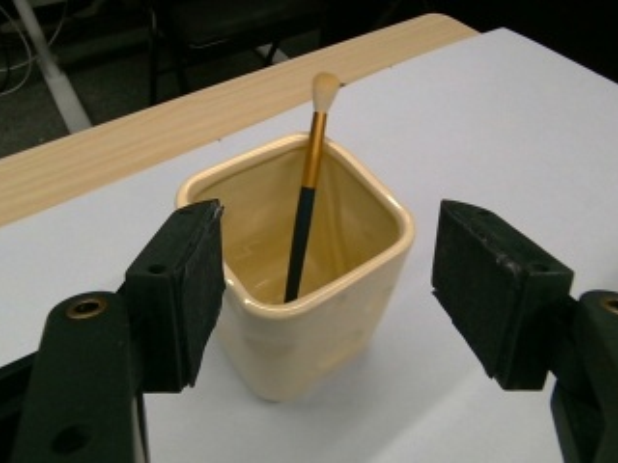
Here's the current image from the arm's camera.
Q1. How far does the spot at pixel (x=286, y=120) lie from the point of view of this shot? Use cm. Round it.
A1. 38 centimetres

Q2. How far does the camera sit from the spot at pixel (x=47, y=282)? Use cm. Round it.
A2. 27 centimetres

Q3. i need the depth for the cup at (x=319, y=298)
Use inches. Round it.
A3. 6 inches

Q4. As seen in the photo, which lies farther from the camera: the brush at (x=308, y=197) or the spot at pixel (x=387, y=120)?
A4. the spot at pixel (x=387, y=120)

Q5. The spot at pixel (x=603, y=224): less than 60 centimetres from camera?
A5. yes

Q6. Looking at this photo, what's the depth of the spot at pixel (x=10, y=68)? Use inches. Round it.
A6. 58 inches

